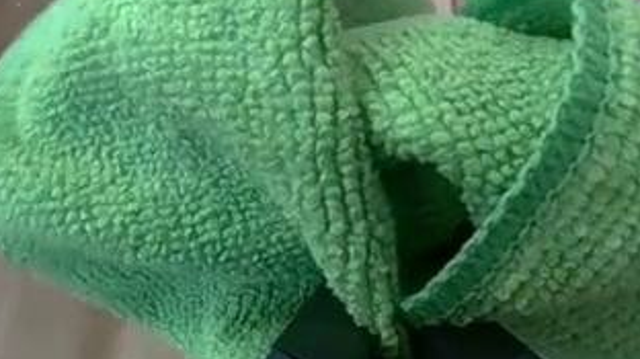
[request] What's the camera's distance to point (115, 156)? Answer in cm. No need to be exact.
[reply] 9cm
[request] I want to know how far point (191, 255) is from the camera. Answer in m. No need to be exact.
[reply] 0.09m
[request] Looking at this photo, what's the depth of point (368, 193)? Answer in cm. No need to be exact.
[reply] 8cm
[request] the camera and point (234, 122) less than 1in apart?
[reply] no
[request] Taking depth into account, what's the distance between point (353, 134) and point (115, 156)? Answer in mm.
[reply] 35mm
